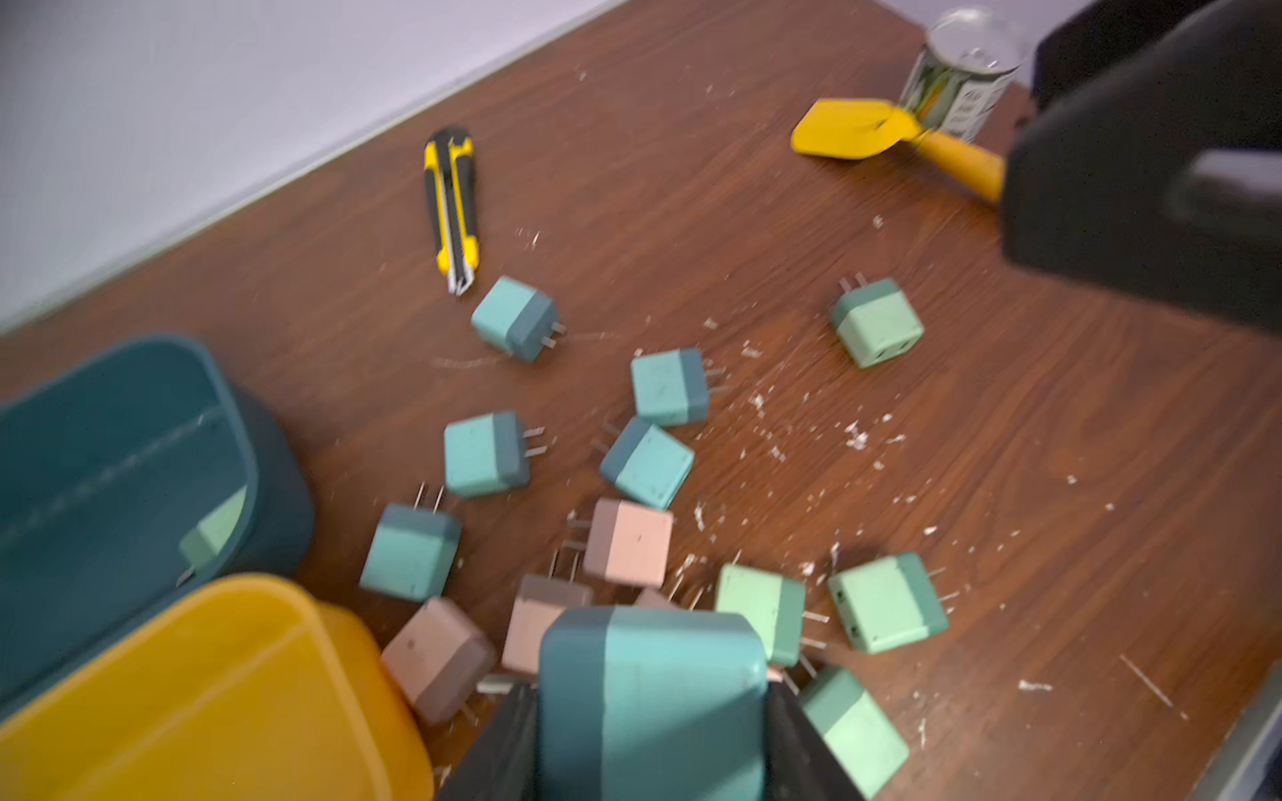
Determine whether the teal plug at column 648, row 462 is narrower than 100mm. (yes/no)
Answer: yes
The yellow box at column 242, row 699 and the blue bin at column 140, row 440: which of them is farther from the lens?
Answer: the blue bin
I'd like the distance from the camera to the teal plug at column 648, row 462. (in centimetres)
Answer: 26.7cm
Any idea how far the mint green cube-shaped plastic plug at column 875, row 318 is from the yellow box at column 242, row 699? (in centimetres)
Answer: 43.6cm
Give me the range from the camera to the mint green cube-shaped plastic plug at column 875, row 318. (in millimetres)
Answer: 302mm
